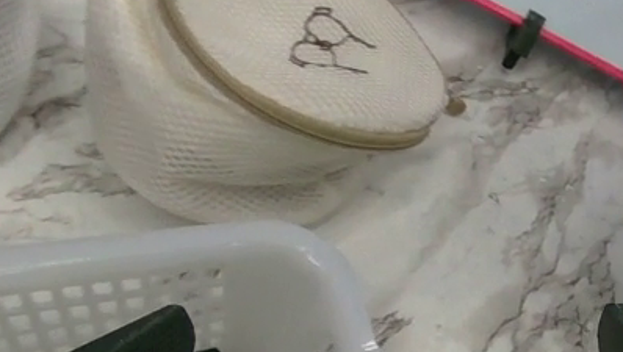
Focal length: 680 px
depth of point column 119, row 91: 0.333 m.
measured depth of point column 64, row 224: 0.380 m.
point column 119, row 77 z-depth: 0.329 m.
